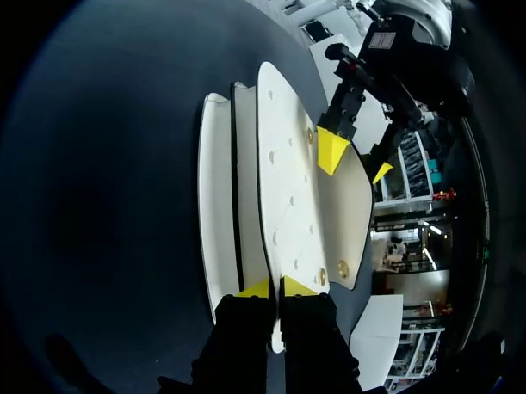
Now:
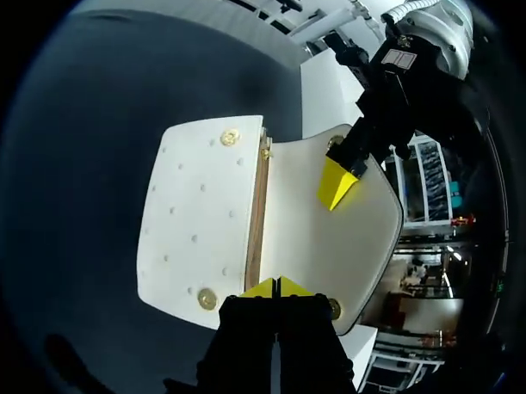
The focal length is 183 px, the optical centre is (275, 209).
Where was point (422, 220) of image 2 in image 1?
[403, 197]
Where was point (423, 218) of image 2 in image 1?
[404, 196]
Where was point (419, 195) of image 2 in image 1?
[396, 175]
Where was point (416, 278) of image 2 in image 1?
[397, 255]
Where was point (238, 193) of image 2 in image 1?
moved
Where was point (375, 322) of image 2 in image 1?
hidden
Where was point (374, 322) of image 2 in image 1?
hidden
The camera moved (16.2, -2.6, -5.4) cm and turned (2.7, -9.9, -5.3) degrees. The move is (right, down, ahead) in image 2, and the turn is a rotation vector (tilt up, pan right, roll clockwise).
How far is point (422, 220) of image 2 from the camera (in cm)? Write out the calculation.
In image 1: (403, 197)
Lens distortion: too large to triangulate
Depth ≈ 177.4 cm
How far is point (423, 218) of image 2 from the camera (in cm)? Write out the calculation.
In image 1: (404, 196)
Lens distortion: too large to triangulate
Depth ≈ 177.0 cm
